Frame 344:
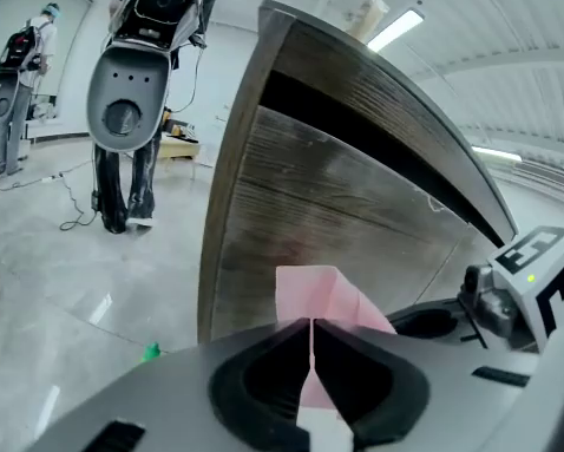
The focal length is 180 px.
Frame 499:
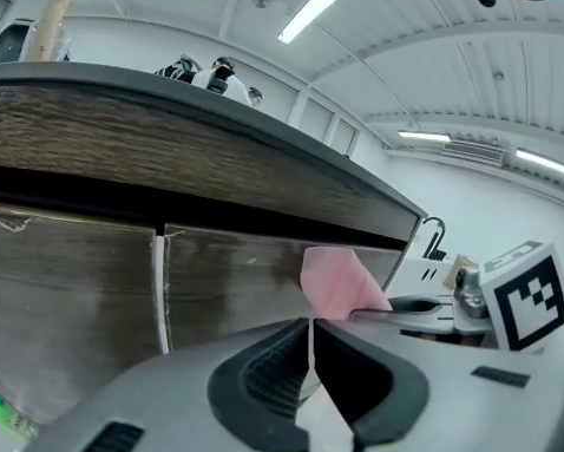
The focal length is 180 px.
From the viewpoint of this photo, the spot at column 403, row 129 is 130 inches away.
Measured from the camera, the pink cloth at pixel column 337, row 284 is 7 inches away.
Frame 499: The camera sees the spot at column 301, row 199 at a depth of 6 inches.
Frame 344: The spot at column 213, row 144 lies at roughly 121 inches from the camera.
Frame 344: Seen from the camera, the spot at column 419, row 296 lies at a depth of 11 inches.
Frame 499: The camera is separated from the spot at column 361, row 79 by 99 inches.
